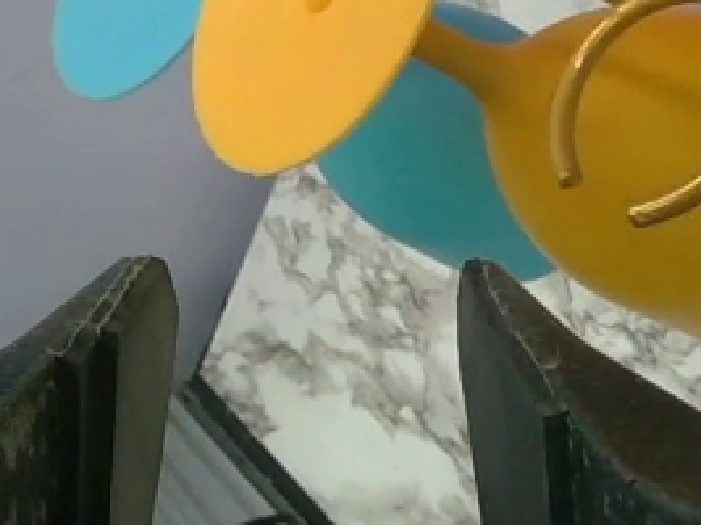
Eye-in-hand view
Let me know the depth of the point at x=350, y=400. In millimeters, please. 684
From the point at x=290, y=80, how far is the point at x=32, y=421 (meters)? 0.111
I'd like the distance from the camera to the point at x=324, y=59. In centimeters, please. 18.2
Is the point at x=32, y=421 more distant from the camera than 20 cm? No
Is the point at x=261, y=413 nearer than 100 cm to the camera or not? Yes
